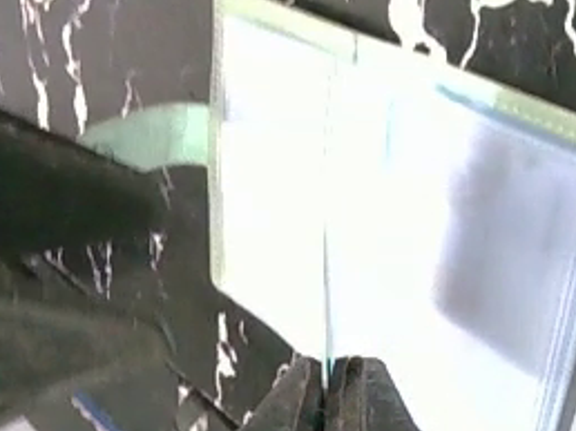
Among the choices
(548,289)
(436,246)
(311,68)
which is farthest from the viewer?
(311,68)

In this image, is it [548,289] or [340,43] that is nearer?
[548,289]

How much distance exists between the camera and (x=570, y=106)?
0.19m

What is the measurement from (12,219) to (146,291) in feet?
0.52

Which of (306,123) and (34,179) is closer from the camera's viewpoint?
(34,179)

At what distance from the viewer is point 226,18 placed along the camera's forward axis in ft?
0.87

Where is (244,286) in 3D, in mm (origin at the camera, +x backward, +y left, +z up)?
(-286, 14, -23)

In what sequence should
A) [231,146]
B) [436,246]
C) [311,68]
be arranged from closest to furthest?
[436,246], [311,68], [231,146]

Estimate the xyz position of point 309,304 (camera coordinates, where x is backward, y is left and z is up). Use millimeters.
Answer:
(-264, -7, -27)

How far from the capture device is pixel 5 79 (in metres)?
0.41

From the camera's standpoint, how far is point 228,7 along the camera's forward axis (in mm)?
266

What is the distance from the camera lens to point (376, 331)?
241 millimetres

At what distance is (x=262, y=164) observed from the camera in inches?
10.31

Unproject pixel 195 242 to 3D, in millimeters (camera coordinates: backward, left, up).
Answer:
(-322, 33, -10)

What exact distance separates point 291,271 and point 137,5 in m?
0.11

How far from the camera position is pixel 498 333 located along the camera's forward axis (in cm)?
20.5

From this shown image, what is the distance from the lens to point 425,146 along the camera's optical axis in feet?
0.69

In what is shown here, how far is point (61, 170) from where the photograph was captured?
200mm

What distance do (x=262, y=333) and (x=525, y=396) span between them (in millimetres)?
120

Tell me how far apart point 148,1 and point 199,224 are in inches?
3.03

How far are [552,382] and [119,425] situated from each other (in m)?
0.28
